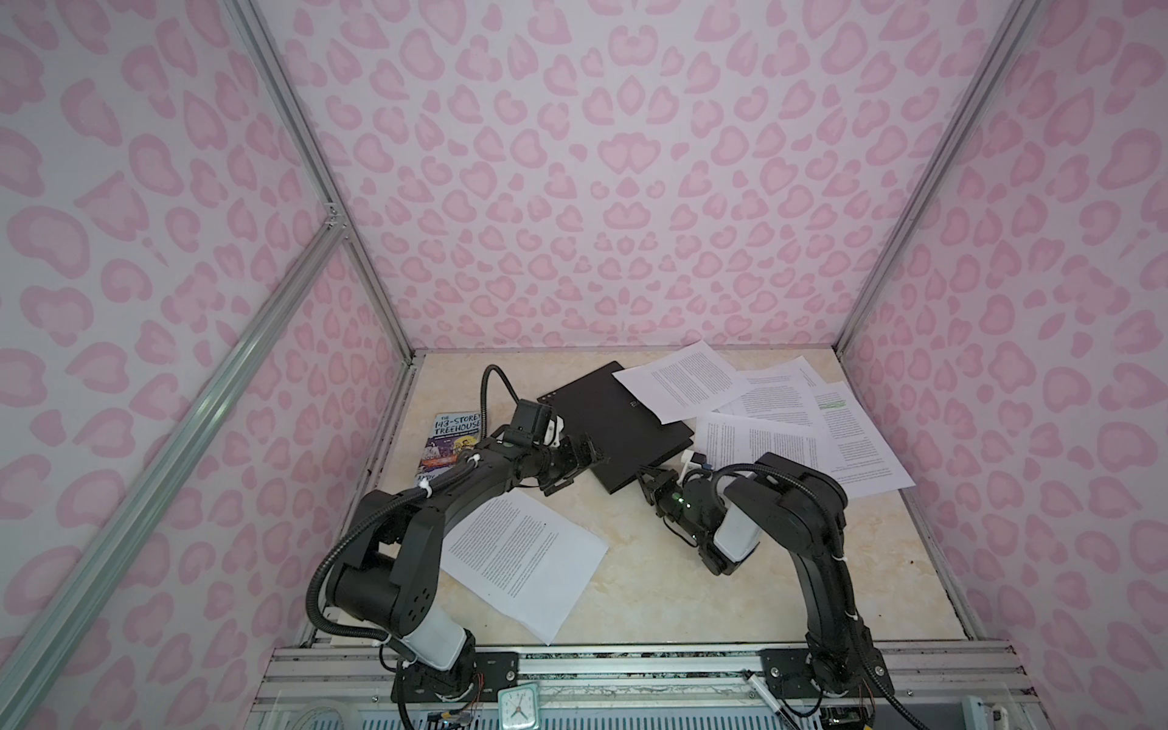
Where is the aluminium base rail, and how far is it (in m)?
(323, 682), 0.763 m
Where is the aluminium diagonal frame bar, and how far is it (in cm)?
(181, 431), 59.5 cm
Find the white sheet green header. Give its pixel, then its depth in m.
(859, 449), 1.030 m
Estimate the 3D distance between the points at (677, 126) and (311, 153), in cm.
68.2
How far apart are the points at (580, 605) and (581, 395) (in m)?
0.478
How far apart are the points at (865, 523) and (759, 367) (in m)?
0.441
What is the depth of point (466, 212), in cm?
97.0
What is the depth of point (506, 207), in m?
0.967
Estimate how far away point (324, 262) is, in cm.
86.7
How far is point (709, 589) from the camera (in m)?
0.842
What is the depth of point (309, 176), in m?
0.868
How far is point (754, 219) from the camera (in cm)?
99.3
